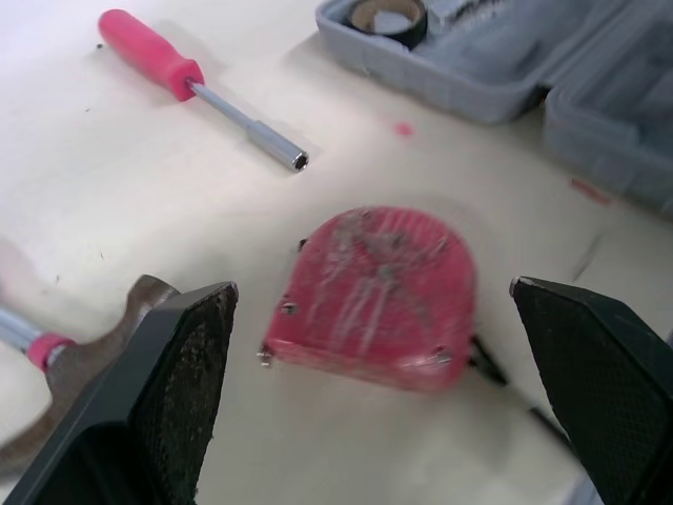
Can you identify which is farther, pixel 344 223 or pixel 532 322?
pixel 344 223

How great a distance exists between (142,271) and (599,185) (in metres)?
0.164

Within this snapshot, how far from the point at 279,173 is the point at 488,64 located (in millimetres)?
102

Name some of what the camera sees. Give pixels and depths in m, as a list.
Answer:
- red tape measure (371, 299): 0.109 m

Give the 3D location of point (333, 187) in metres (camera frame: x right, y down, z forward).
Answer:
(-0.002, -0.024, 0.157)

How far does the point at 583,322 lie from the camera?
0.074 meters

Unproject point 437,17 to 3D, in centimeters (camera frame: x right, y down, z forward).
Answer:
(4.7, -11.2, 19.5)

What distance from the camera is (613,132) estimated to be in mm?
133

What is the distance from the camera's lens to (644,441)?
0.060 m

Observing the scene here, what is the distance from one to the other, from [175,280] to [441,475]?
0.332 ft

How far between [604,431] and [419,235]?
6.5cm

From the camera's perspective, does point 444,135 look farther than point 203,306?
Yes

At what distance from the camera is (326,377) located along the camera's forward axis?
0.120 metres

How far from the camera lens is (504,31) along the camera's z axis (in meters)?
0.189

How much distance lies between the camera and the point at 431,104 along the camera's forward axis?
17.5 cm

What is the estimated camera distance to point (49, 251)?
0.153m

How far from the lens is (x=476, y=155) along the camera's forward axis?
0.159m

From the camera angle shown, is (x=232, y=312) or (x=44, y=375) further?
(x=44, y=375)
